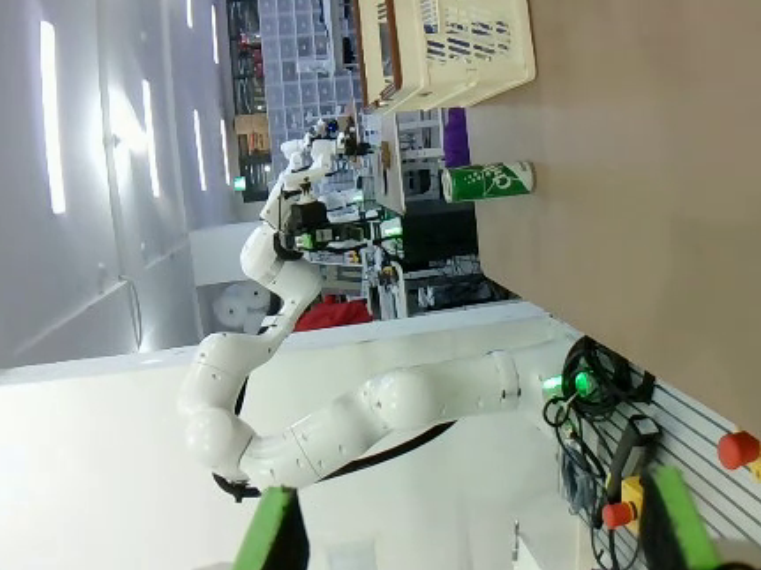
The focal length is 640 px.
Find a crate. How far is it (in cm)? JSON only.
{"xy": [452, 11], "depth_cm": 82.9}
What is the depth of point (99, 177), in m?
3.55
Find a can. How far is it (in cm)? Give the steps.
Position in the image: (486, 182)
Edge pixels: (442, 187), (533, 176)
Apparent span = sqrt((533 - 442)^2 + (187 - 176)^2) = 92 px
Actual span ≈ 13.9 cm
Depth = focal length * actual span / apparent span = 640 * 13.9 / 92 = 96.7 cm
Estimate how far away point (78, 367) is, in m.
2.04
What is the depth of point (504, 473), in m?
2.29
